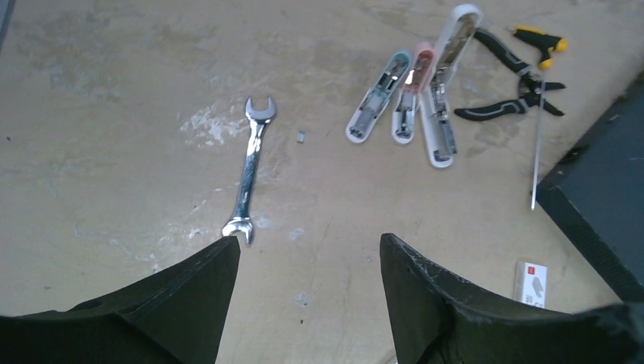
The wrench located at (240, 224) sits 34.7 cm from the camera.
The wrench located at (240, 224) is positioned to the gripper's left.
